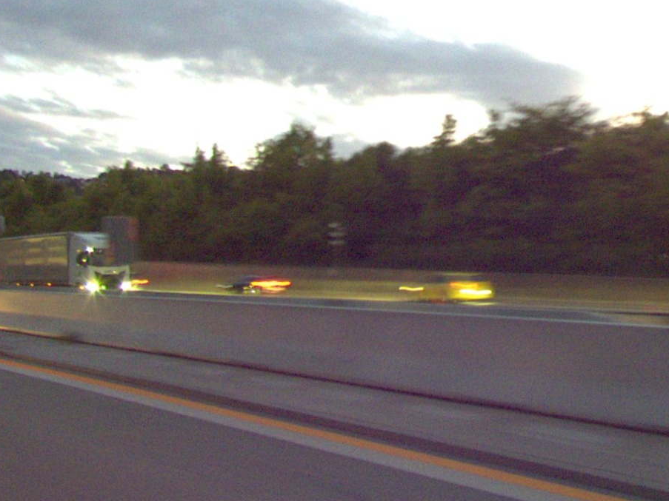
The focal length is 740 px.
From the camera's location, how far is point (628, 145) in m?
44.3

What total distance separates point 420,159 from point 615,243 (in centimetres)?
2228

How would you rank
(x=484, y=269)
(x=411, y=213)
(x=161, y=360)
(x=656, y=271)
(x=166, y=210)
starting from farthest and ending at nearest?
(x=166, y=210) → (x=411, y=213) → (x=484, y=269) → (x=656, y=271) → (x=161, y=360)

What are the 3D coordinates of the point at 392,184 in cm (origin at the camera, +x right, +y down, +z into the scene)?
(511, -554, 6372)

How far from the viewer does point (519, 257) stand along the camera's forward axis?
4172 cm

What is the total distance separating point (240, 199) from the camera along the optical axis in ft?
260

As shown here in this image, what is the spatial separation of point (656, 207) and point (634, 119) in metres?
11.2

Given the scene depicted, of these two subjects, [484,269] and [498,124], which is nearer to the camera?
[484,269]

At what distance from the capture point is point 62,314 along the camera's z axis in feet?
47.8

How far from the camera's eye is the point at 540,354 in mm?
6505

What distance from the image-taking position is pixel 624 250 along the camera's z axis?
1484 inches

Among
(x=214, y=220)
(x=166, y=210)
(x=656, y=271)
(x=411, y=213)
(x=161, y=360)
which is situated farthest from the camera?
(x=166, y=210)

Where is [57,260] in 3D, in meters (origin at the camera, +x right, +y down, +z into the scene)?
(-16.56, 0.57, 48.01)

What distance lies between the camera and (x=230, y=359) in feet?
32.8

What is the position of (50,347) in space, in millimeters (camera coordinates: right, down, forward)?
(-4644, 1569, 13123)

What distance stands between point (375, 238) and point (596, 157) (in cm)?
1644

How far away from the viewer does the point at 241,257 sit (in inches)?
2574

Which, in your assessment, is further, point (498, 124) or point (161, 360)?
point (498, 124)

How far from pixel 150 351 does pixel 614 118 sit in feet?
131

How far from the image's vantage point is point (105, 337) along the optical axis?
12.9 m

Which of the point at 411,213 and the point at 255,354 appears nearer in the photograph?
the point at 255,354

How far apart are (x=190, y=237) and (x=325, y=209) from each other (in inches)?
554

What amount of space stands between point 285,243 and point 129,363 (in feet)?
155
